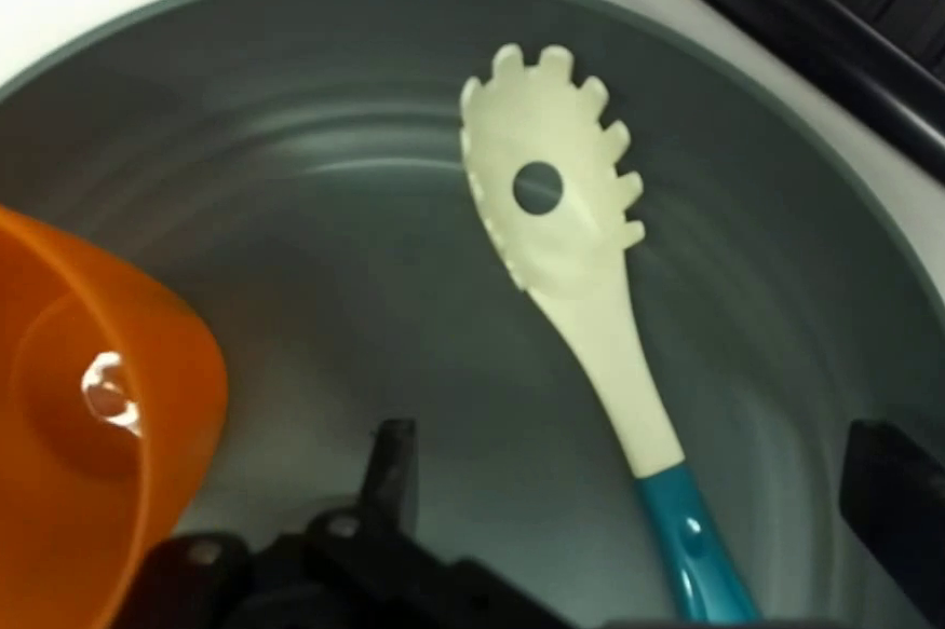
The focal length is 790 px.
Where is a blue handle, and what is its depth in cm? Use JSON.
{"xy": [710, 592], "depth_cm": 17.9}
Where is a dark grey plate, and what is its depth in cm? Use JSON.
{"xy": [225, 136], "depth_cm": 17.7}
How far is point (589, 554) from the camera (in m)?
0.190
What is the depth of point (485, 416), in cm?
18.9
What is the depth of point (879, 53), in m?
0.161
